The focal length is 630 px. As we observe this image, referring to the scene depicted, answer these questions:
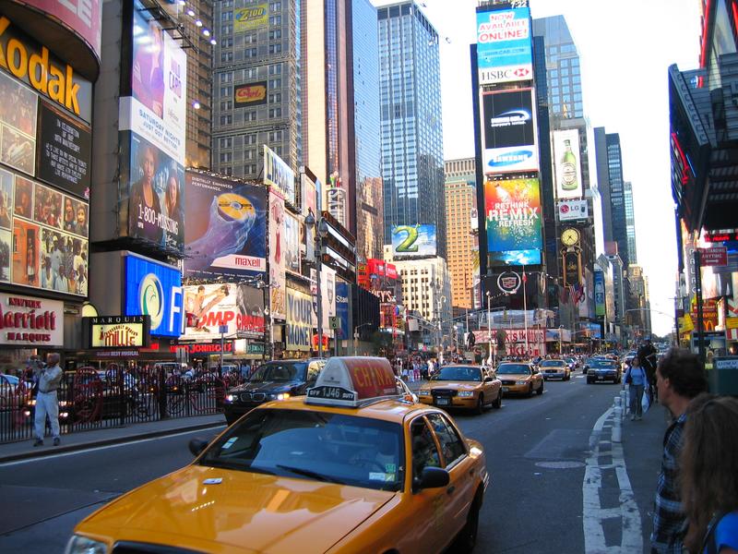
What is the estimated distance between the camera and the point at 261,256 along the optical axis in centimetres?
6812

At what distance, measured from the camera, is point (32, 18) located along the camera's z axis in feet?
107

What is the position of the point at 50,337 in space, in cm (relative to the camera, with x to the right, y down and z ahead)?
(-1828, 347, 3609)

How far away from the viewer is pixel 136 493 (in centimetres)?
395

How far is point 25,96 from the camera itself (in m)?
33.2

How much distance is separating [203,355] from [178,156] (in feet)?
81.9

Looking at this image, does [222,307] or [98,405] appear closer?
[98,405]

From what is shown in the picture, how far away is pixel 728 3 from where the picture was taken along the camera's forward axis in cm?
2272

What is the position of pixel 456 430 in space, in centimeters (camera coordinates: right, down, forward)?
(83, 147, 602)

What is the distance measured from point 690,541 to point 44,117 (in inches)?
1531

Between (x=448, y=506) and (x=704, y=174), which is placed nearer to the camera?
(x=448, y=506)

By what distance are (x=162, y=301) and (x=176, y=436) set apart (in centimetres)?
3528

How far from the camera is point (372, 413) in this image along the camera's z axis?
488 cm

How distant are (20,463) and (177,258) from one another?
41.7 m

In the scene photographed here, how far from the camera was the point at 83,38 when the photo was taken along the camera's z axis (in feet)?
116

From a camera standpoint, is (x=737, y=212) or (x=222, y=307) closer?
(x=737, y=212)

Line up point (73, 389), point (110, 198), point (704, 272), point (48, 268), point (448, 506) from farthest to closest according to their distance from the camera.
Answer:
point (704, 272) > point (110, 198) > point (48, 268) > point (73, 389) > point (448, 506)

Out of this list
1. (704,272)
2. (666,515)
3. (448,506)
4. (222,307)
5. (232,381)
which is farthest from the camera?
(222,307)

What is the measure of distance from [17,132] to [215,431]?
24.6m

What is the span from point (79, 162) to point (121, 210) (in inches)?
229

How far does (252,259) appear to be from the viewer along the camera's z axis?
2648 inches

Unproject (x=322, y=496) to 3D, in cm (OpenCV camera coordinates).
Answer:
(-28, 134, 384)

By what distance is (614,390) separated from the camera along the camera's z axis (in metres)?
30.9
